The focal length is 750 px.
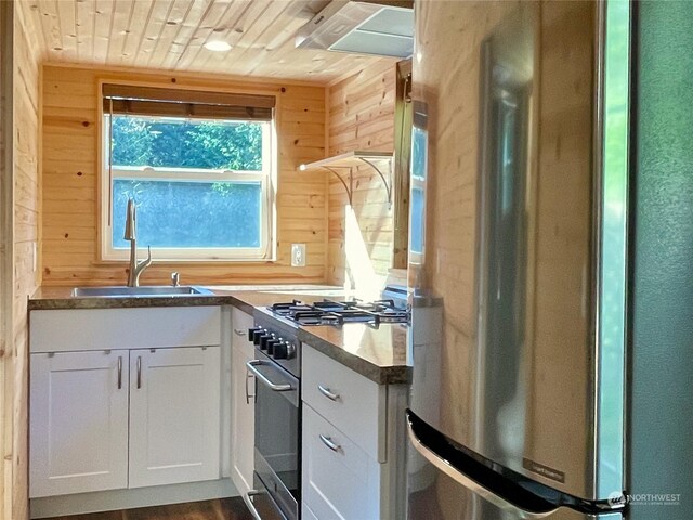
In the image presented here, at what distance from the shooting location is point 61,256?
3717 millimetres

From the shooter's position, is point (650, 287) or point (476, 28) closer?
point (650, 287)

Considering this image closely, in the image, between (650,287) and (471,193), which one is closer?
(650,287)

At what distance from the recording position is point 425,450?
1.38 m

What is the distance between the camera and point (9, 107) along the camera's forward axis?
214cm

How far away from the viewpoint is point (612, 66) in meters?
0.97

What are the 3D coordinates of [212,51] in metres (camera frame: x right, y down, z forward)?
(-0.61, -0.95, 3.41)

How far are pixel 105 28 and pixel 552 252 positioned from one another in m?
2.54

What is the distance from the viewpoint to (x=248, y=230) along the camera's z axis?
4.09 metres

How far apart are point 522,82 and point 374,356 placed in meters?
0.81

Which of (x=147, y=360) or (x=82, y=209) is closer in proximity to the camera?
(x=147, y=360)

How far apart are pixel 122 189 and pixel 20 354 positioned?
1473mm

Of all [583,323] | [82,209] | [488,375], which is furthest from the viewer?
[82,209]

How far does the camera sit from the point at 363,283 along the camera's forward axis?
3648 millimetres

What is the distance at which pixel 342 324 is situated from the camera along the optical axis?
227 cm

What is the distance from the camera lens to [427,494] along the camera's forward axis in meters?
1.39

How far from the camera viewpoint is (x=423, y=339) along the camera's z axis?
4.70 ft

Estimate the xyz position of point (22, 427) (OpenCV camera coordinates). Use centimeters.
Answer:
(-119, 62, 275)

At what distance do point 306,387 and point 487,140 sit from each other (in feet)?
3.73

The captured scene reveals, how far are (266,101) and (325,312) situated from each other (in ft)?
6.37

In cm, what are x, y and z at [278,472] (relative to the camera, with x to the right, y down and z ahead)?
(-22, 69, 242)

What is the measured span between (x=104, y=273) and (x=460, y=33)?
292 cm

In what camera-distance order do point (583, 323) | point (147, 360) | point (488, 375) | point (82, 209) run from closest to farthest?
point (583, 323), point (488, 375), point (147, 360), point (82, 209)
